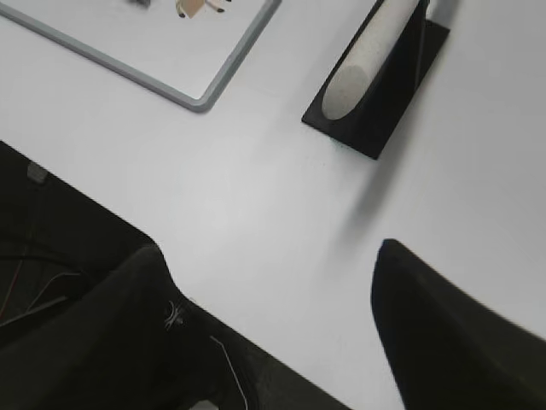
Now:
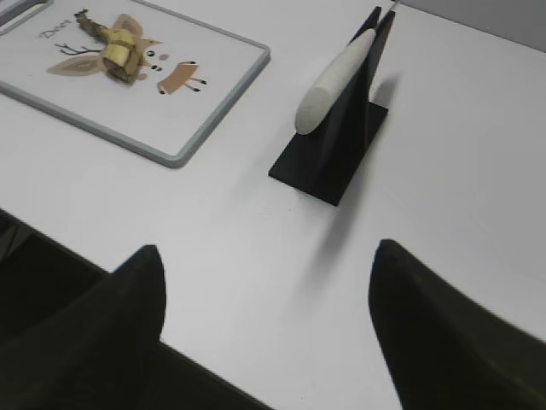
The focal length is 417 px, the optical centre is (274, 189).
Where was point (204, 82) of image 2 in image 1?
[229, 1]
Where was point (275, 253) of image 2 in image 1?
[306, 213]
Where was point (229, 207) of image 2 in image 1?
[259, 160]
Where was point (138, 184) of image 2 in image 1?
[162, 134]
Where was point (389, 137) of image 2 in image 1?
[448, 68]
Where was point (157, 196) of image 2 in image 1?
[182, 147]
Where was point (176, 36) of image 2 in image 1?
out of view
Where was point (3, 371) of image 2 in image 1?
on the gripper
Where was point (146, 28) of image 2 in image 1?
out of view
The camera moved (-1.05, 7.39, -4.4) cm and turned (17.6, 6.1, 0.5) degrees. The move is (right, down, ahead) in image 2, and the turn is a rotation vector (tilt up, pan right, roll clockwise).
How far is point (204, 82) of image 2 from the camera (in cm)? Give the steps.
In image 1: (229, 1)
Lens distortion: small
With the camera's turn undone = (229, 1) rotated by (-17.6, -6.1, -0.5) degrees = (188, 139)
Shift in y = 139 − 82 = 57 px
Pixels from centre = 139 − 189 = -50 px
Depth = (focal length × move down − pixels from centre × move ahead) / shift = (417 × 7.39 − (-50) × (-4.4)) / 57 = (3081.63 − 220) / 57 = 2861.63 / 57 = 50.2 cm
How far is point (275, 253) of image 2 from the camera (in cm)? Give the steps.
In image 1: (306, 213)
Lens distortion: small
With the camera's turn undone = (306, 213) rotated by (-17.6, -6.1, -0.5) degrees = (263, 348)
Shift in y = 348 − 253 = 95 px
Pixels from centre = 348 − 189 = 159 px
Depth = (focal length × move down − pixels from centre × move ahead) / shift = (417 × 7.39 − 159 × (-4.4)) / 95 = (3081.63 − (-699.6)) / 95 = 3781.23 / 95 = 39.8 cm
